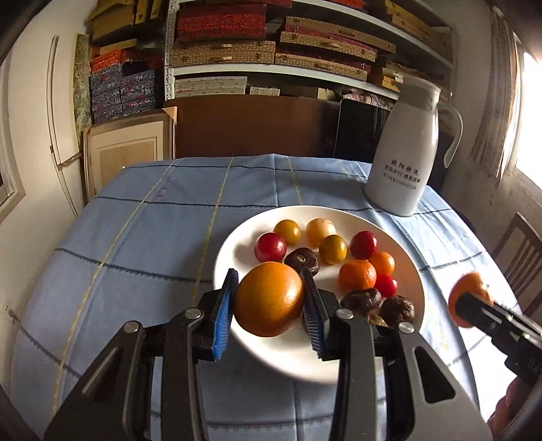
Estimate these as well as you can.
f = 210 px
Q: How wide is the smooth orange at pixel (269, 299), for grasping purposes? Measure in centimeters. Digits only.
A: 3.3
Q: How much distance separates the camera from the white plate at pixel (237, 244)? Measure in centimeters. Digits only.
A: 25.5
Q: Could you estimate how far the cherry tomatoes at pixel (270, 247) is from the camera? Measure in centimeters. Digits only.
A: 24.0
